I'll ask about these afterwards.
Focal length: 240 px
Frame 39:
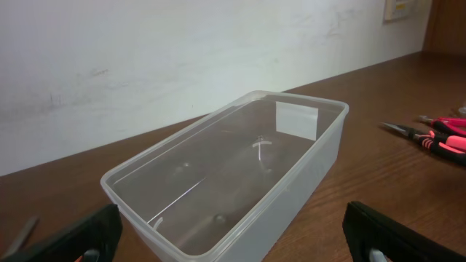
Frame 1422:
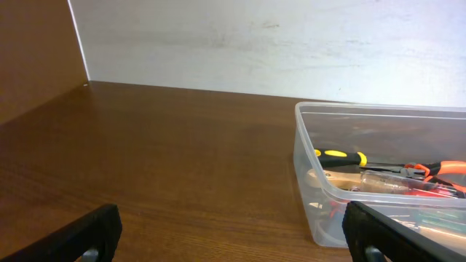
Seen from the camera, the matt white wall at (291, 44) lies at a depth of 21.7 in.
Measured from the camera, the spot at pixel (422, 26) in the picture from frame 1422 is 19.2 in away.
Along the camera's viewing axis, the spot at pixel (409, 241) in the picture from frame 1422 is 2.5 in out.
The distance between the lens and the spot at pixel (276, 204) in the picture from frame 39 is 9.2 in.
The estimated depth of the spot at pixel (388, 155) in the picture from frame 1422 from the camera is 15.8 in.
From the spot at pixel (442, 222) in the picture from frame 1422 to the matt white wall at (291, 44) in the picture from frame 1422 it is 17.4 in.
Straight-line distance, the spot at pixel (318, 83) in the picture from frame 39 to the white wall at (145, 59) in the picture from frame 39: 20.2 in.
